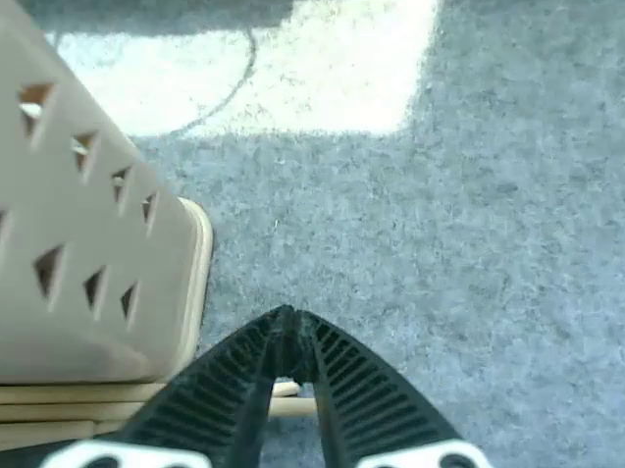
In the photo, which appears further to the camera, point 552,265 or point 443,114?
point 443,114

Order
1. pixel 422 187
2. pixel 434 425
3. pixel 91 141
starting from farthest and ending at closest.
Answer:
pixel 422 187
pixel 91 141
pixel 434 425

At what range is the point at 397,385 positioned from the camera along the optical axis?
94 millimetres

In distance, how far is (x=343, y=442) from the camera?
0.080m

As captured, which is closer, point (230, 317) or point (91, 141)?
point (91, 141)

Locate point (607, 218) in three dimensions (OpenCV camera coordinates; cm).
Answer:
(11.0, -0.6, 16.2)

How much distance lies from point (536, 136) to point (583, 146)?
0.060 feet

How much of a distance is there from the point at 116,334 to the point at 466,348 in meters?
0.110

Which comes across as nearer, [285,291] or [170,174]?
[285,291]

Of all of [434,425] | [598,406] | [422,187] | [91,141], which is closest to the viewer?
[434,425]

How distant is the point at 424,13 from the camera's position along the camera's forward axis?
208 millimetres

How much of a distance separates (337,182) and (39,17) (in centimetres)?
18.2

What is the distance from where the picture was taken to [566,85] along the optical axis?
0.185m

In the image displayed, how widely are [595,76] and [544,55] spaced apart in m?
0.023

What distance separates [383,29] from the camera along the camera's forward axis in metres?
0.206

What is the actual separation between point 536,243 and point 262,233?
103 millimetres

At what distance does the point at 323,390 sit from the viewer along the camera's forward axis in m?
0.096

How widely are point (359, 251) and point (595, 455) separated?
0.325ft

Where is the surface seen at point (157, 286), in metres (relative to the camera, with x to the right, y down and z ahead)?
(-0.049, 0.017, 0.140)

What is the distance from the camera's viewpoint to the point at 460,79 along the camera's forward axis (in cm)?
19.2

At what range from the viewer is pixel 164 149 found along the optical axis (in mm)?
192

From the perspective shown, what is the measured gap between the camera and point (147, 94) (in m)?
0.204

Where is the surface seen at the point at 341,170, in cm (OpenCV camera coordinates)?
(1.2, -2.6, 18.0)
